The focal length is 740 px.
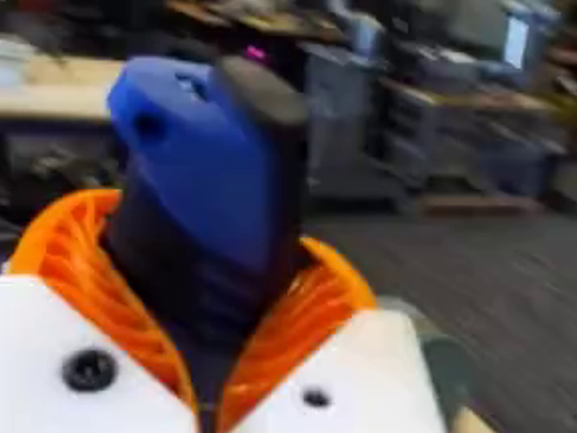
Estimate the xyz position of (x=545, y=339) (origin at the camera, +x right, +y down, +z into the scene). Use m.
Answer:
(1.082, 0.517, 3.331)

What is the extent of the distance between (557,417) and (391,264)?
118.0 centimetres

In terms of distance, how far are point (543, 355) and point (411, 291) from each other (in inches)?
24.24

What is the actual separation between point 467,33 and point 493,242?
2501 millimetres

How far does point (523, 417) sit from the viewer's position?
2702mm

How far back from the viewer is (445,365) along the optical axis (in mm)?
787

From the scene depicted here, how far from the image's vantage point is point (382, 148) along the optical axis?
4.55m

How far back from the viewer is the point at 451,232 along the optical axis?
4388 mm

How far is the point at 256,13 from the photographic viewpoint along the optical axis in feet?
15.64

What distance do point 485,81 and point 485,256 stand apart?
124.5 cm

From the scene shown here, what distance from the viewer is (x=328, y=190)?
13.471ft

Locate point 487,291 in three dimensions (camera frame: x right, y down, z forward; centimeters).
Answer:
(94.0, 35.1, 370.1)

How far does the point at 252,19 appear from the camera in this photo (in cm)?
457.5

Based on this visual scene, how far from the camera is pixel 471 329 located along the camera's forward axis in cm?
326.6

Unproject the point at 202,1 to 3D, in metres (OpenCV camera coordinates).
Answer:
(-0.603, -1.506, 5.040)

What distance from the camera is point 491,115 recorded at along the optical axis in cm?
464.4

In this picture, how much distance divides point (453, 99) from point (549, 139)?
1.02 meters
